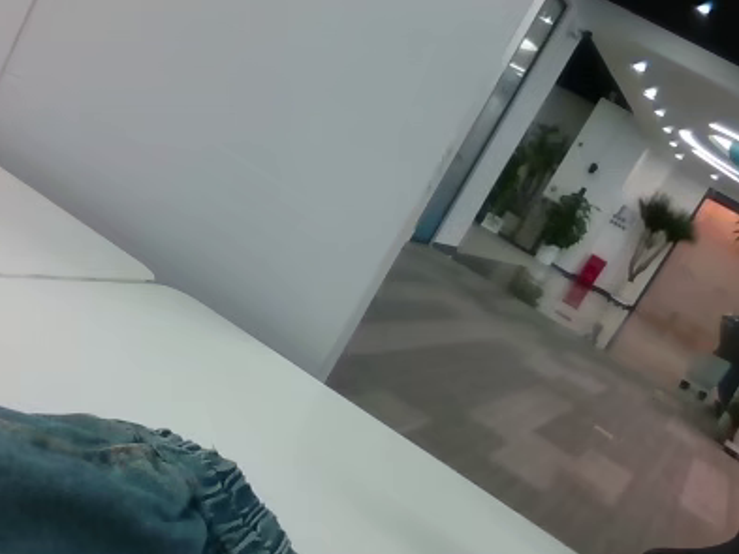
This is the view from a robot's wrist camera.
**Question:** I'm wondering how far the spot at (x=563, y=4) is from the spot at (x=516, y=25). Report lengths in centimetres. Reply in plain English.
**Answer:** distance from the spot at (x=516, y=25) to the spot at (x=563, y=4) is roughly 484.8 centimetres

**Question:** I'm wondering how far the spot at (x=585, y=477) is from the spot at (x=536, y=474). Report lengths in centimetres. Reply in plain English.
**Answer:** distance from the spot at (x=536, y=474) to the spot at (x=585, y=477) is roughly 32.8 centimetres

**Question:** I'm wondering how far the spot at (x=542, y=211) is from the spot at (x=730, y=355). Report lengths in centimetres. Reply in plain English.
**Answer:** distance from the spot at (x=730, y=355) to the spot at (x=542, y=211) is roughly 110.5 centimetres

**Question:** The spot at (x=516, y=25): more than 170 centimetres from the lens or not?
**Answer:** No

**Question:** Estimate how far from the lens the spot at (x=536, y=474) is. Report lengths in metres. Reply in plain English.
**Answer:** The estimated depth of the spot at (x=536, y=474) from the camera is 3.396 metres.

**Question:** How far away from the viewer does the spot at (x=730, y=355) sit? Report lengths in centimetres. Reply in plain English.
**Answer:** The distance from the camera to the spot at (x=730, y=355) is 547.4 centimetres.

